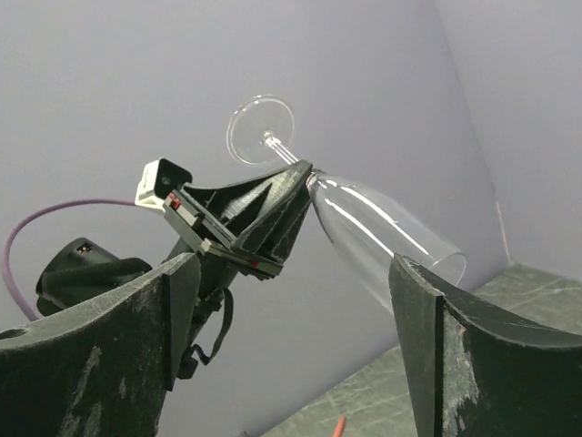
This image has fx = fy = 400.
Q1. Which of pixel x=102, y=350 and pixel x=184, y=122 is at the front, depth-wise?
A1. pixel x=102, y=350

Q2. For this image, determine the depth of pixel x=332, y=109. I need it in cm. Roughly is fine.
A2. roughly 73cm

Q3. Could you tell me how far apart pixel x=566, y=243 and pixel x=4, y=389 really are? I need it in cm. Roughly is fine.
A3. roughly 90cm

